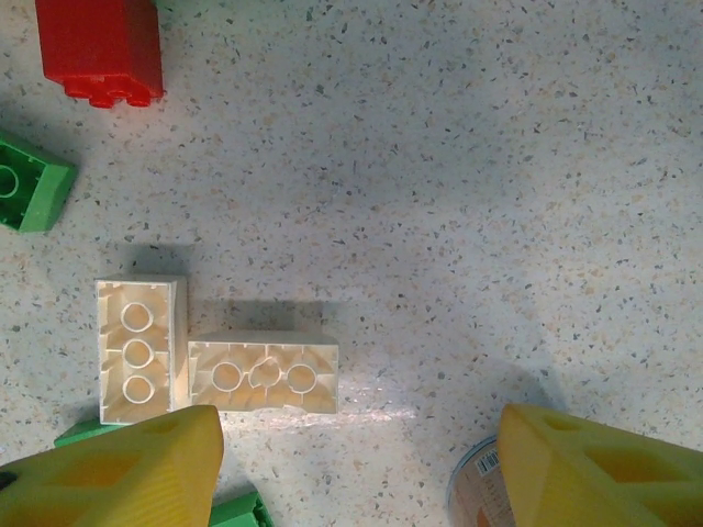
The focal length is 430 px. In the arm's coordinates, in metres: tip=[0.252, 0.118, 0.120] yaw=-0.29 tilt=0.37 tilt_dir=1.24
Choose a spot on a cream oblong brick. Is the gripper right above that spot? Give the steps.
Cream oblong brick: pixel (243, 370)
Where the gripper would land: (354, 320)
Gap right in the image ≈ -0.048 m
Gap up in the image ≈ -0.017 m
Image right, in the arm's axes = (cos(yaw), sin(yaw)) = (cos(-0.29), sin(-0.29)) = (0.958, -0.286)
Image up, in the arm's axes = (-sin(yaw), cos(yaw)) = (0.286, 0.958)
Move = gap right * image right + gap up * image up = -0.048 * (0.958, -0.286) + (-0.017) * (0.286, 0.958) = (-0.051, -0.003) m
New position = tip + move = (0.252, 0.118) + (-0.051, -0.003) = (0.201, 0.115) m
Length of the move = sqrt((-0.051)^2 + (-0.003)^2) = 0.051 m
Lined up (within 0.02 m)? 0.051 >= 0.02, so no
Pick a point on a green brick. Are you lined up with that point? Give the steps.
Green brick: pixel (37, 178)
Where the gripper would land: (354, 320)
Gap right in the image ≈ -0.129 m
Gap up in the image ≈ 0.065 m
Image right, in the arm's axes = (cos(yaw), sin(yaw)) = (cos(-0.29), sin(-0.29)) = (0.958, -0.286)
Image up, in the arm's axes = (-sin(yaw), cos(yaw)) = (0.286, 0.958)
Move = gap right * image right + gap up * image up = -0.129 * (0.958, -0.286) + 0.065 * (0.286, 0.958) = (-0.105, 0.099) m
New position = tip + move = (0.252, 0.118) + (-0.105, 0.099) = (0.147, 0.217) m
Length of the move = sqrt((-0.105)^2 + 0.099^2) = 0.144 m
Lined up (within 0.02 m)? 0.144 >= 0.02, so no
